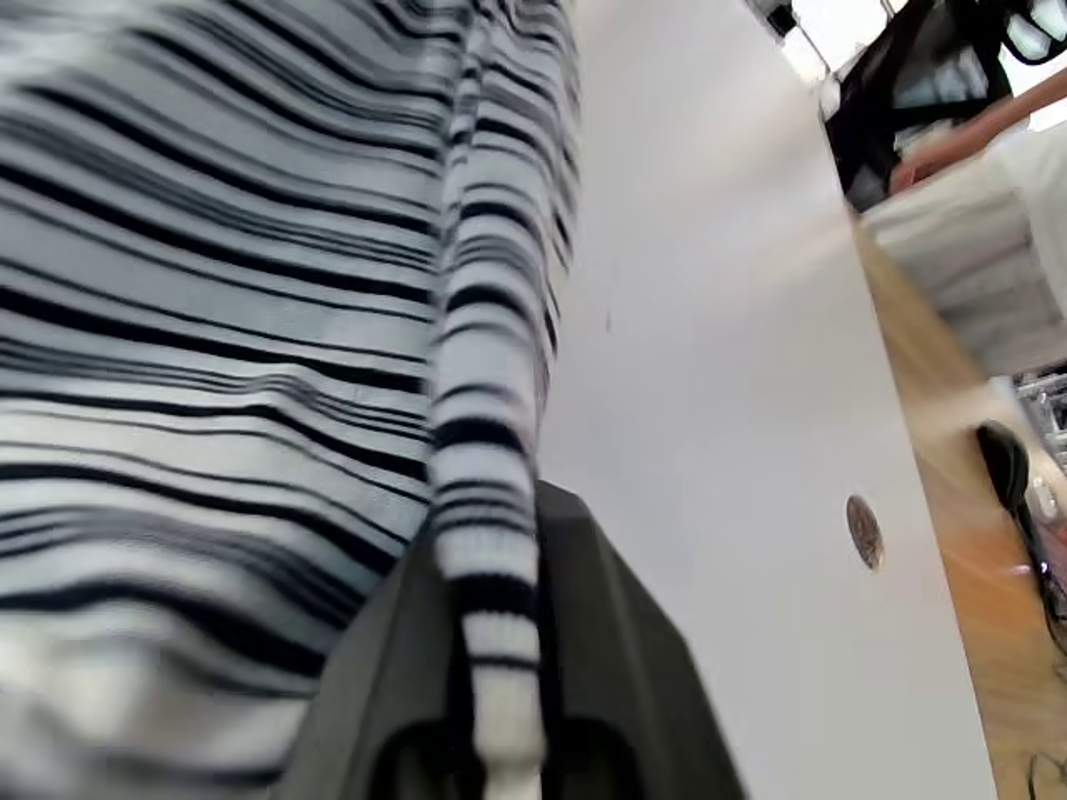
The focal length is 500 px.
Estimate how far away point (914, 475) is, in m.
0.37
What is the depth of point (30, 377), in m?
0.09
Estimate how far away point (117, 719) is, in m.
0.08
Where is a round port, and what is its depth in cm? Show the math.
Pixel: (864, 530)
Opposite edges: (851, 496), (878, 566)
Apparent size = √((878 − 851)² + (566 − 496)²) = 75 px
Actual size ≈ 4.0 cm
Distance from the camera = focal length × actual size / apparent size = 500 × 4.0 / 75 = 26.7 cm
